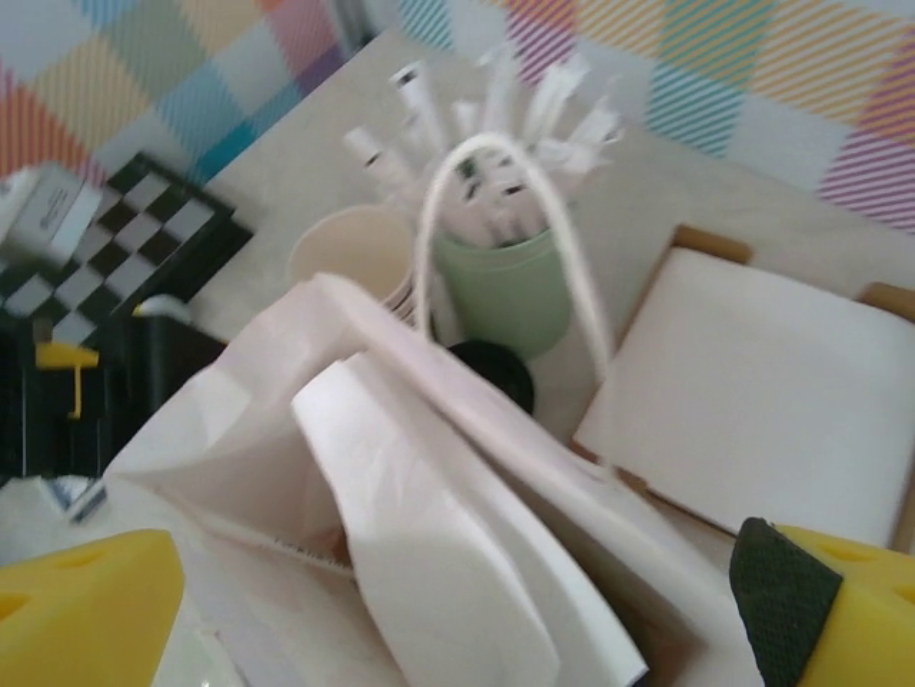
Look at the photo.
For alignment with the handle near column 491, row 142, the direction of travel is right.
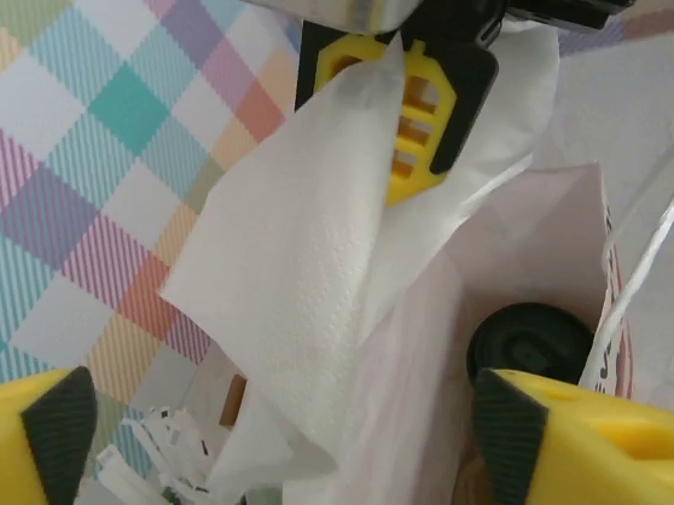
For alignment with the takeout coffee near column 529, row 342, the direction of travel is right.
